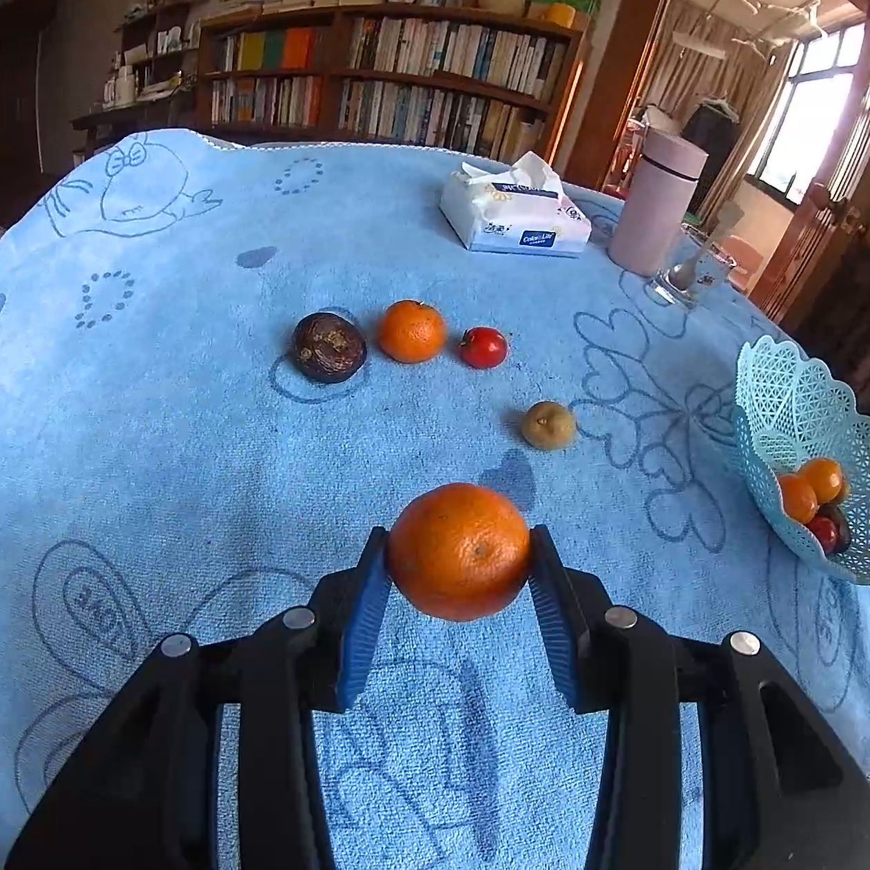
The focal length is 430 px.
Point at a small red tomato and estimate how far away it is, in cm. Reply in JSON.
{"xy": [483, 347], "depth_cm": 24.7}
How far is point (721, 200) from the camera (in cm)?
326.5
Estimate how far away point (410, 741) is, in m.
0.125
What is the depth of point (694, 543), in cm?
21.0
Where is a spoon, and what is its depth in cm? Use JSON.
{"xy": [688, 278], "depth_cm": 37.0}
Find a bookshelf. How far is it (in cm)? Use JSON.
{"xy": [395, 92], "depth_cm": 109.2}
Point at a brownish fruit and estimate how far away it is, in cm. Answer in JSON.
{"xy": [548, 424], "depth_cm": 21.6}
